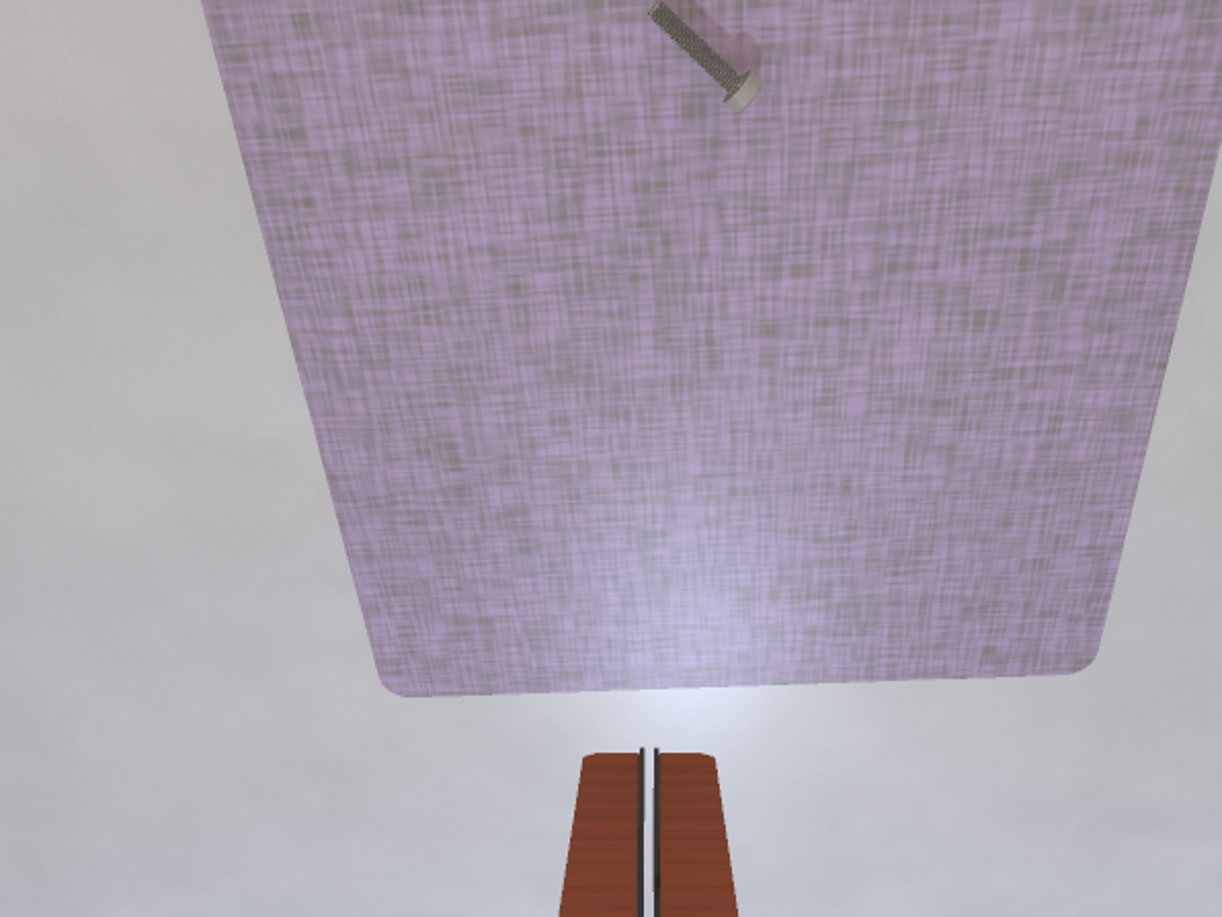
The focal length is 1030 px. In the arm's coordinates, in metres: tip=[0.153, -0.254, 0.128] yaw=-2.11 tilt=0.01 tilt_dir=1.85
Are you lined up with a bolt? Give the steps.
Bolt: pixel (708, 60)
Spot straight below the gripper: (655, 256)
Offset right in the picture ≈ 0.012 m
Offset up in the picture ≈ 0.049 m
Picture right, in the arm's axes = (cos(yaw), sin(yaw)) = (cos(-2.11), sin(-2.11)) = (-0.513, -0.858)
Picture up, in the arm's axes = (-sin(yaw), cos(yaw)) = (0.858, -0.513)
Move = offset right × picture right + offset up × picture up = 0.012 × (-0.513, -0.858) + 0.049 × (0.858, -0.513) = (0.036, -0.035) m
Goal = tip + move = (0.153, -0.254) + (0.036, -0.035) = (0.189, -0.289) m
Distance to move = √(0.036² + (-0.035)²) = 0.050 m
Lined up (within 0.02 m)? 0.050 ≥ 0.02, so no
